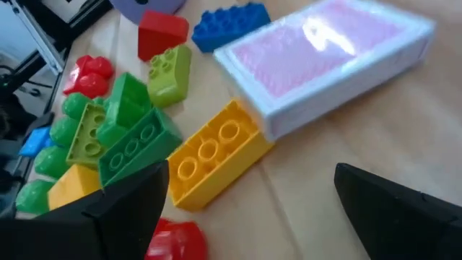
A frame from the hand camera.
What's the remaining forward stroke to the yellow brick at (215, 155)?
approximately 0.8 in

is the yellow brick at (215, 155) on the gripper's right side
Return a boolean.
false

